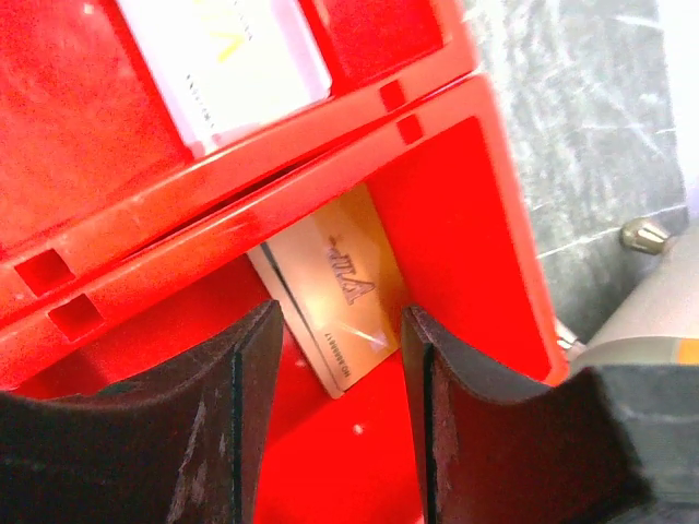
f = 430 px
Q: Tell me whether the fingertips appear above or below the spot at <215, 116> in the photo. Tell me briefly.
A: The fingertips appear below the spot at <215, 116> in the photo.
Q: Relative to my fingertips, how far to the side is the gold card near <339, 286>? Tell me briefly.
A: Looks like 0.005 m to the left.
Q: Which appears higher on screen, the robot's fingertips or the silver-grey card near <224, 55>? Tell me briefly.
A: In the photo, the silver-grey card near <224, 55> appears higher than the robot's fingertips.
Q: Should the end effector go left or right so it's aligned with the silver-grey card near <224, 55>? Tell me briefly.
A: Should be left.
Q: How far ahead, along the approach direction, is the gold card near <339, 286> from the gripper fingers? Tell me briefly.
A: Around 0.031 m to go.
